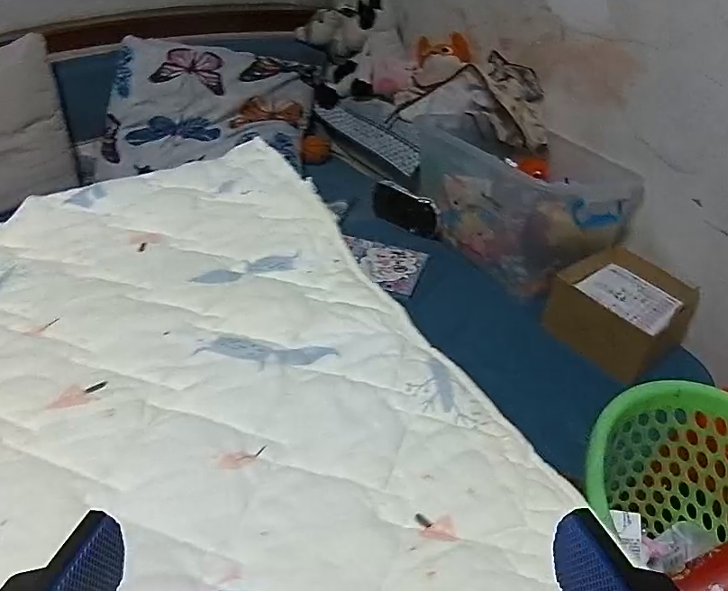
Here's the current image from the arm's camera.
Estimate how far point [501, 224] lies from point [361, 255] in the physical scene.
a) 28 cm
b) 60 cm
a) 28 cm
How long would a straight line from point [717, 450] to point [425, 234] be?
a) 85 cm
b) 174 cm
a) 85 cm
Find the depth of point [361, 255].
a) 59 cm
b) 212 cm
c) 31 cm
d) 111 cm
d) 111 cm
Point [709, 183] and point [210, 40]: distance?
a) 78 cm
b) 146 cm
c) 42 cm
b) 146 cm
